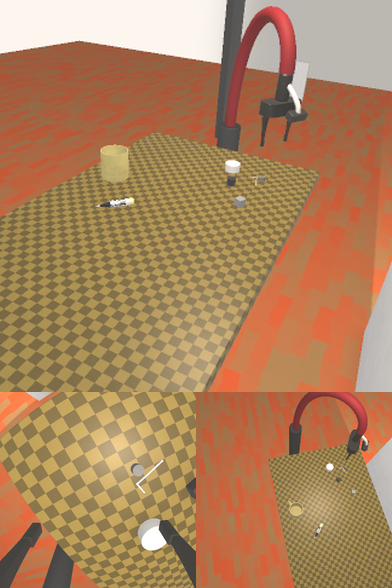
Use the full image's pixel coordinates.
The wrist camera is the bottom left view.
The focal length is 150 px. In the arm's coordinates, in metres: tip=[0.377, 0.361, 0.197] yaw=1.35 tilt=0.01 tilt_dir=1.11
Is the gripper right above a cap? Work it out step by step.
Cap: pixel (137, 469)
Spot straight below the gripper: (98, 487)
Offset right in the picture ≈ 0.051 m
Offset up in the picture ≈ 0.027 m
Picture right, in the arm's axes = (cos(yaw), sin(yaw)) = (cos(1.35), sin(1.35)) = (0.219, 0.976)
Picture up, in the arm's axes = (-sin(yaw), cos(yaw)) = (-0.976, 0.219)
Move = offset right · picture right + offset up · picture up = 0.051 · (0.219, 0.976) + 0.027 · (-0.976, 0.219) = (-0.015, 0.056) m
Target = tip + move = (0.377, 0.361) + (-0.015, 0.056) = (0.362, 0.417) m
Distance to move = √((-0.015)² + 0.056²) = 0.058 m
Lined up (within 0.02 m)? 0.058 ≥ 0.02, so no
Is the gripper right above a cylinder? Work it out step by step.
Cylinder: pixel (151, 534)
Spot straight below the gripper: (98, 487)
Offset right in the picture ≈ 0.077 m
Offset up in the picture ≈ -0.069 m
Picture right, in the arm's axes = (cos(yaw), sin(yaw)) = (cos(1.35), sin(1.35)) = (0.219, 0.976)
Picture up, in the arm's axes = (-sin(yaw), cos(yaw)) = (-0.976, 0.219)
Move = offset right · picture right + offset up · picture up = 0.077 · (0.219, 0.976) + (-0.069) · (-0.976, 0.219) = (0.084, 0.060) m
Target = tip + move = (0.377, 0.361) + (0.084, 0.060) = (0.461, 0.421) m
Distance to move = √(0.084² + 0.060²) = 0.103 m
Lined up (within 0.02 m)? 0.103 ≥ 0.02, so no
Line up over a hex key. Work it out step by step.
Hex key: pixel (146, 475)
Spot straight below the gripper: (98, 487)
Offset right in the picture ≈ 0.068 m
Offset up in the picture ≈ 0.017 m
Picture right, in the arm's axes = (cos(yaw), sin(yaw)) = (cos(1.35), sin(1.35)) = (0.219, 0.976)
Picture up, in the arm's axes = (-sin(yaw), cos(yaw)) = (-0.976, 0.219)
Move = offset right · picture right + offset up · picture up = 0.068 · (0.219, 0.976) + 0.017 · (-0.976, 0.219) = (-0.002, 0.070) m
Target = tip + move = (0.377, 0.361) + (-0.002, 0.070) = (0.375, 0.431) m
Distance to move = √((-0.002)² + 0.070²) = 0.070 m
Lined up already (within 0.02 m)? 0.070 ≥ 0.02, so no
